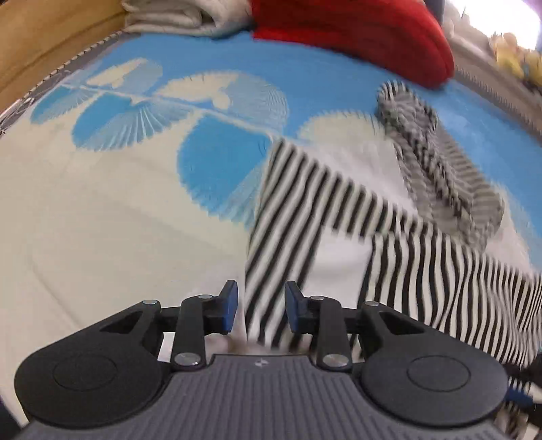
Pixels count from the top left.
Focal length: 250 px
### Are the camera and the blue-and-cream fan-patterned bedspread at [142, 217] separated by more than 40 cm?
no

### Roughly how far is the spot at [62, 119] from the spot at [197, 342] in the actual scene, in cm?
That's roughly 60.0 cm.

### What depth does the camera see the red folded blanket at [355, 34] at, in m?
It's about 0.490 m away.

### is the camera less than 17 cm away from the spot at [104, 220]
no

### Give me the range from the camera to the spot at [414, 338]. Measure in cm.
Estimated at 6.2 cm.

